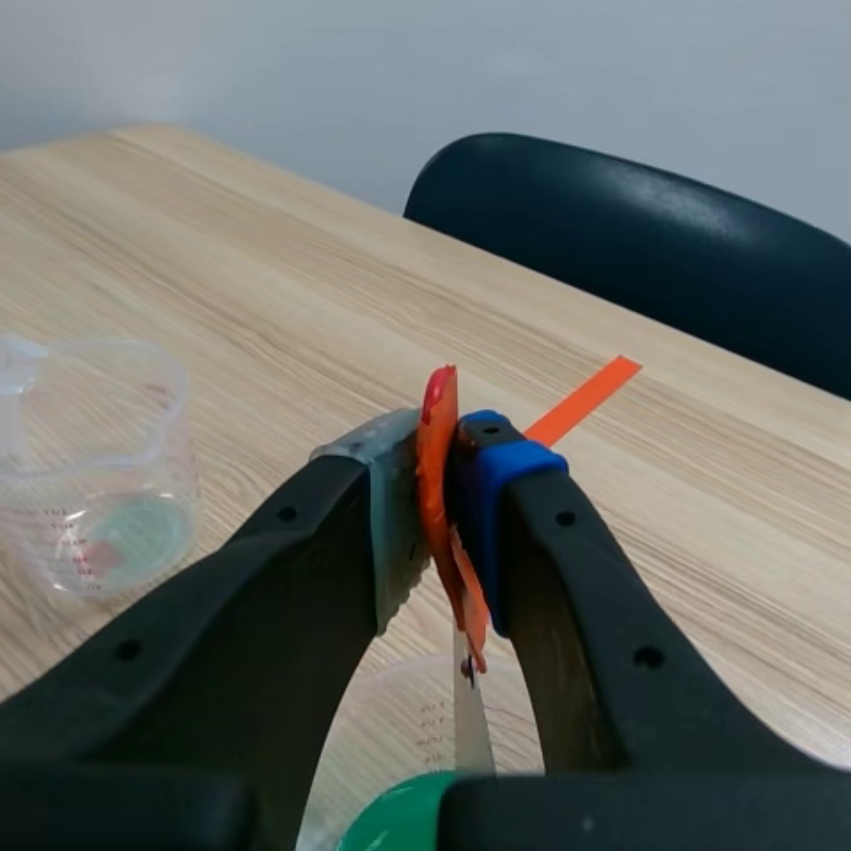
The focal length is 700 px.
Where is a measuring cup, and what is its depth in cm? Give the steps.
Pixel: (66, 442)
Endpoints: (65, 343), (65, 591)
Size in the image = 591 - 343 = 248 px
Actual size ~ 11.1 cm
Distance from the camera = focal length * actual size / size in the image = 700 * 11.1 / 248 = 31.3 cm
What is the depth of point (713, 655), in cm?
31.5
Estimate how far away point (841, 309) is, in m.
0.50
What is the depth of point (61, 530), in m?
0.27
